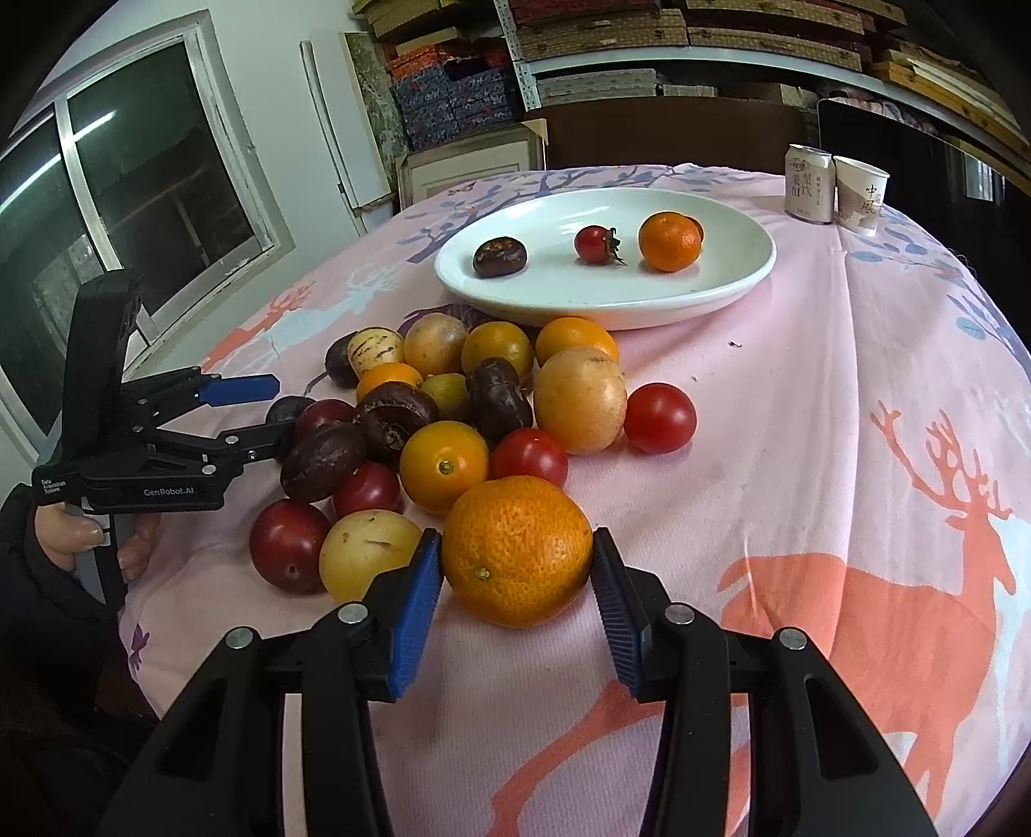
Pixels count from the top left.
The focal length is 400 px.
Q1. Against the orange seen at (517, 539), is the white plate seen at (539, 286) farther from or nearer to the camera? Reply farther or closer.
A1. Farther

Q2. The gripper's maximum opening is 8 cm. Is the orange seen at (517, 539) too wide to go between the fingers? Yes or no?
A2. No

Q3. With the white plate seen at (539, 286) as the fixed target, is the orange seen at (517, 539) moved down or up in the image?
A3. Up

